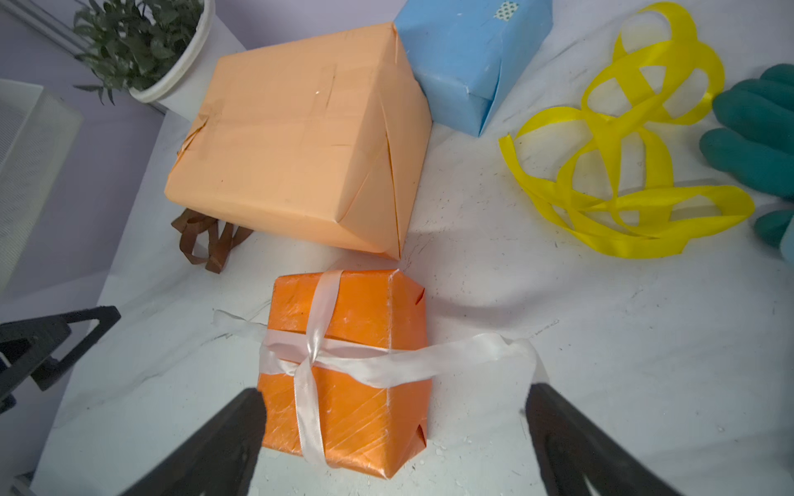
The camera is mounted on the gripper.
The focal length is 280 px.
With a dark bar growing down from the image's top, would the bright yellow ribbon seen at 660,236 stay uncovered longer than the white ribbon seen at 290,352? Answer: no
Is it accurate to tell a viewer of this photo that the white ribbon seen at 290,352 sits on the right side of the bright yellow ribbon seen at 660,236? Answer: no
